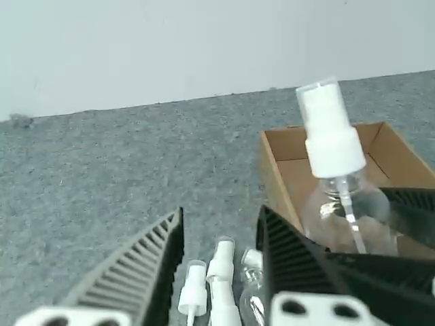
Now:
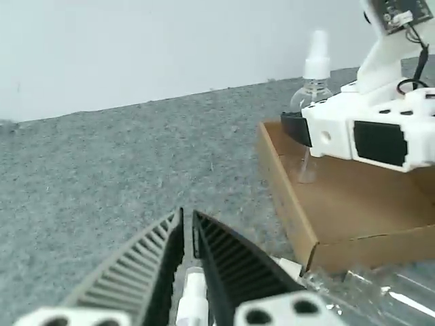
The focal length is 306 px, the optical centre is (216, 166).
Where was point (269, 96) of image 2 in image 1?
[270, 104]
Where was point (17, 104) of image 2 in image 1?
[31, 100]
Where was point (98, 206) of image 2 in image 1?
[108, 201]
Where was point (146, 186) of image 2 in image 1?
[152, 184]
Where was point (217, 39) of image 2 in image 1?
[223, 47]
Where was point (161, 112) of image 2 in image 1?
[168, 114]
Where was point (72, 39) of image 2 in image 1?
[87, 41]
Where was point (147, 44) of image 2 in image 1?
[158, 49]
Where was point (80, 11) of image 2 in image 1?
[97, 17]
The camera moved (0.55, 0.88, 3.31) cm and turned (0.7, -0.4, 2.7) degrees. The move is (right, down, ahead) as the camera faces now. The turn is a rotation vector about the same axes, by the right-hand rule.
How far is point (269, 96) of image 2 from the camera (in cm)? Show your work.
Match in image 1: (270, 104)
Lens distortion: small
Corrected for the turn = (270, 104) rotated by (-0.7, 0.4, -2.7) degrees = (269, 105)
Shift in y = 105 - 96 = 9 px, too small to triangulate
Depth by eye ≈ 50.3 cm
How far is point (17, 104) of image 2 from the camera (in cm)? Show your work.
Match in image 1: (31, 100)
Lens distortion: small
Corrected for the turn = (31, 100) rotated by (-0.7, 0.4, -2.7) degrees = (32, 113)
Shift in x = 32 - 17 = 15 px
Pixels from centre = 32 - 216 = -184 px
Depth = (focal length × move right - pixels from centre × move ahead) / shift = (306 × 0.55 - (-184) × 3.31) / 15 = (168.3 - (-609.04)) / 15 = 777.34 / 15 = 51.8 cm
